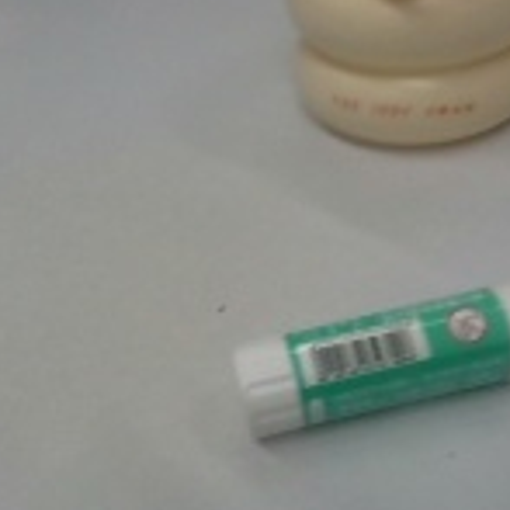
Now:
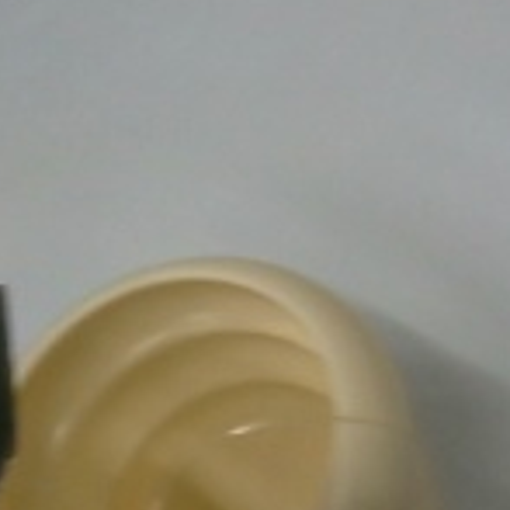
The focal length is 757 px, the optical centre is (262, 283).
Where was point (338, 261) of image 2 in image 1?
[268, 45]
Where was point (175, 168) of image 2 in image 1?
[160, 4]
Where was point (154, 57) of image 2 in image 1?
out of view
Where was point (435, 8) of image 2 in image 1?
out of view
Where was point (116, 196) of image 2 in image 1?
[110, 15]
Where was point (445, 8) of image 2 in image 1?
out of view
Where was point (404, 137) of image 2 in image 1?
out of view
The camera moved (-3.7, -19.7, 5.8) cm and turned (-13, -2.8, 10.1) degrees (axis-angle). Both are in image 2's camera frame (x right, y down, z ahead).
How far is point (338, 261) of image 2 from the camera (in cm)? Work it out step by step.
Match in image 1: (268, 45)
Lens distortion: small
With the camera's turn undone = (268, 45) rotated by (13, 2.8, -10.1) degrees = (245, -162)
Shift in y = -162 − 261 = -423 px
Pixels from centre = -162 − 283 = -445 px
Depth = (focal length × move down − pixels from centre × move ahead) ÷ shift = (757 × (-19.7) − (-445) × 5.8) ÷ (-423) = (-14912.9 − (-2581)) ÷ (-423) = -12331.9 ÷ (-423) = 29.2 cm
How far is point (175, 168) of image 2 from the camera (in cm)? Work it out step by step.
Match in image 1: (160, 4)
Lens distortion: small
With the camera's turn undone = (160, 4) rotated by (13, 2.8, -10.1) degrees = (119, -186)
Shift in y = -186 − 168 = -354 px
Pixels from centre = -186 − 283 = -469 px
Depth = (focal length × move down − pixels from centre × move ahead) ÷ shift = (757 × (-19.7) − (-469) × 5.8) ÷ (-354) = (-14912.9 − (-2720.2)) ÷ (-354) = -12192.7 ÷ (-354) = 34.4 cm
